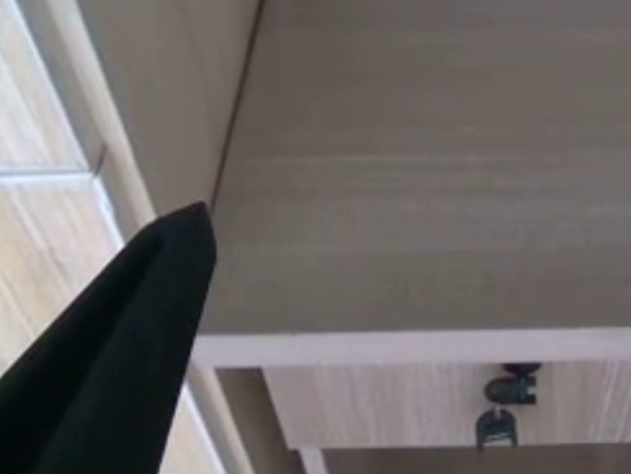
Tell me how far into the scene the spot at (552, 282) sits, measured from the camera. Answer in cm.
43.9 cm, roughly.
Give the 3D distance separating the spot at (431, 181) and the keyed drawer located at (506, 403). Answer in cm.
It's about 13.8 cm.
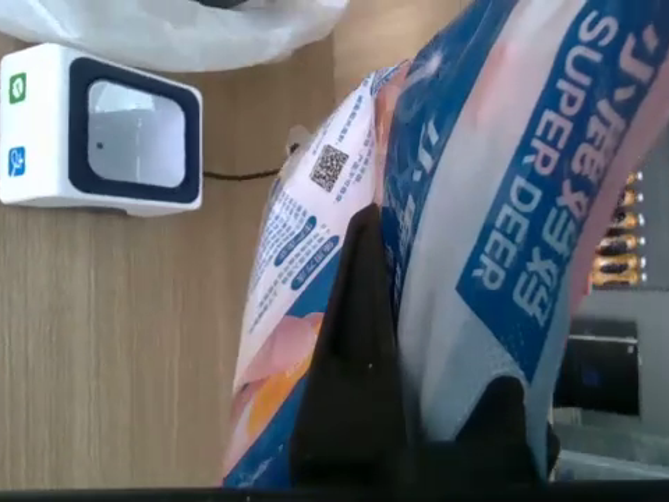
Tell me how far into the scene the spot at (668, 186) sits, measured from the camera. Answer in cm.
170.8 cm, roughly.
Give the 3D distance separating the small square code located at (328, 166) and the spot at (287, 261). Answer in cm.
It's about 2.8 cm.
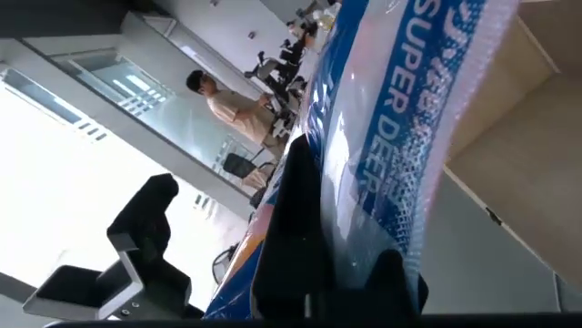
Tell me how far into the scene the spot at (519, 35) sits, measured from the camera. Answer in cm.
67.0 cm, roughly.
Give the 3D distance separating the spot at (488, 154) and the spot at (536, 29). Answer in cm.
It's about 28.9 cm.
